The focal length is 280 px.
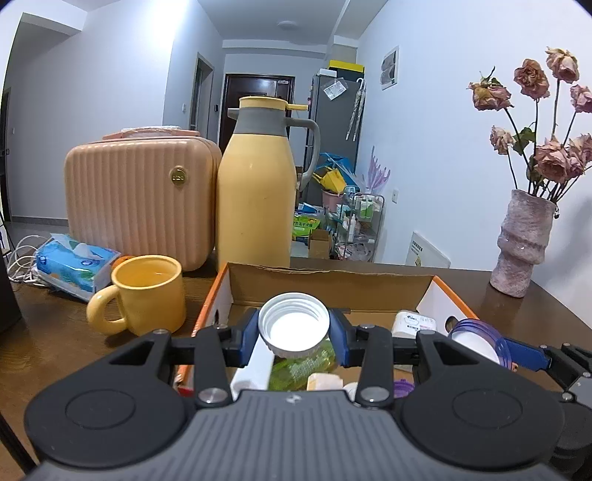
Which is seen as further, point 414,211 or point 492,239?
point 414,211

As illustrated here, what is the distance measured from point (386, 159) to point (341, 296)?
6.195 ft

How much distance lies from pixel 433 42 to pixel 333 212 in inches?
68.83

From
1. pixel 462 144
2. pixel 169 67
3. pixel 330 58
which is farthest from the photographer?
pixel 330 58

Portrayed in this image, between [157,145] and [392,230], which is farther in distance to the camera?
[392,230]

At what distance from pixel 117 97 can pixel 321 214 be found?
8.170 ft

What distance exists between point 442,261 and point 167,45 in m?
2.893

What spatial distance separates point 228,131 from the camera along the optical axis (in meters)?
4.278

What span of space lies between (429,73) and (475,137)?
644 mm

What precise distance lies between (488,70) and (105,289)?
4.523 feet

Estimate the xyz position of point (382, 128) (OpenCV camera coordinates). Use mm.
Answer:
(736, -996, 2104)

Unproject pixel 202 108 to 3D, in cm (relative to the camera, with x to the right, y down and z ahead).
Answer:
(-134.9, -203.0, 353.7)

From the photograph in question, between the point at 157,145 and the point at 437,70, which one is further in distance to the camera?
the point at 437,70

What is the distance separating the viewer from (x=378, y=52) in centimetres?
210.3

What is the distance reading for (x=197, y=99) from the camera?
131.50 inches

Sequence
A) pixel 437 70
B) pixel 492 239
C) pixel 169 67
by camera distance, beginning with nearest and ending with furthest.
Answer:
pixel 492 239 → pixel 437 70 → pixel 169 67

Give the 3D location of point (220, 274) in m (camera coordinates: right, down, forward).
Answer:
(-0.094, 0.035, 0.341)

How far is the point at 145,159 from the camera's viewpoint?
0.381m

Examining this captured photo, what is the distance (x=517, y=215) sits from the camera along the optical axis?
1.527ft

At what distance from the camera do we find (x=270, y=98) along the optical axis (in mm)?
391

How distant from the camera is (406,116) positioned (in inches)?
64.29

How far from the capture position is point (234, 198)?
0.427 meters

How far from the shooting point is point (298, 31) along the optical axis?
10.224 feet
